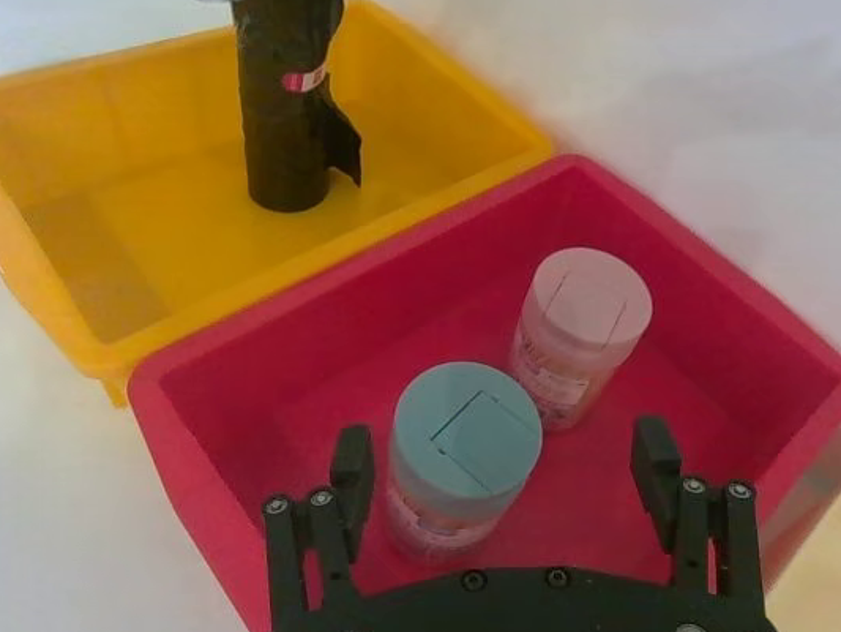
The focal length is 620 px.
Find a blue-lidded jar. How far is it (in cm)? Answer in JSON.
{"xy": [464, 430], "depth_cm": 19.9}
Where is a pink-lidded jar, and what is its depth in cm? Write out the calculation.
Pixel: (590, 304)
Edge pixels: (526, 296), (616, 368)
Span in pixels = sqrt((616 - 526)^2 + (368 - 296)^2) = 115 px
Real span ≈ 4.6 cm
Depth = focal length * real span / span in pixels = 620 * 4.6 / 115 = 24.8 cm
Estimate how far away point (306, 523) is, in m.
0.145
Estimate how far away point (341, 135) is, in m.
0.330
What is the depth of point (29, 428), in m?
0.259
